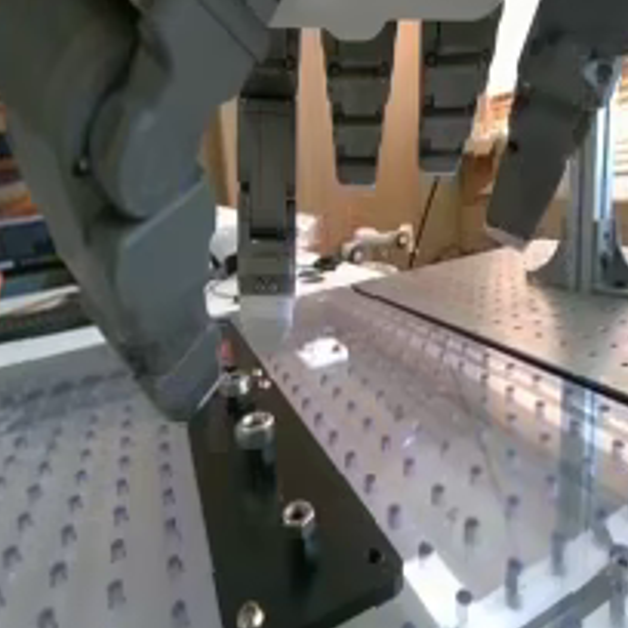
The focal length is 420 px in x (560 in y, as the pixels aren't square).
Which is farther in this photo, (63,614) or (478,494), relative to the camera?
(478,494)

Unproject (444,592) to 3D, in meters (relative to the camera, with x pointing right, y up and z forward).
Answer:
(0.049, -0.079, 0.155)

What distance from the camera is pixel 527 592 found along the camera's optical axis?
0.491 feet

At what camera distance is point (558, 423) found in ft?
0.787

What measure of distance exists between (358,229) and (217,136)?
1056 mm

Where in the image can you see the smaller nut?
(300, 515)

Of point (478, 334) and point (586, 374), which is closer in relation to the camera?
point (586, 374)

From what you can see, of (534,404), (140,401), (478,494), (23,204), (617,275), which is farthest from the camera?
(23,204)

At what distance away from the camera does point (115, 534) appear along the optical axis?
212 millimetres

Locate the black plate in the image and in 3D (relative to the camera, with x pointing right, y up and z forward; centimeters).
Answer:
(330, 580), at (0.6, -7.6, 15.8)

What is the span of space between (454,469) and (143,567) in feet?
0.506

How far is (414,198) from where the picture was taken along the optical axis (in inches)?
125.99

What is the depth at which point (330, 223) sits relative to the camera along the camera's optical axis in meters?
2.914

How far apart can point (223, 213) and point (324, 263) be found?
0.337m

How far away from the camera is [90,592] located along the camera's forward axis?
0.593ft

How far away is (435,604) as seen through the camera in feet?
0.497

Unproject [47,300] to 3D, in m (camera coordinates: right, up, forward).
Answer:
(-0.735, 0.029, 1.188)

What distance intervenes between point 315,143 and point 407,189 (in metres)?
0.801

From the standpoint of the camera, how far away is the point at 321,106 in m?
2.791
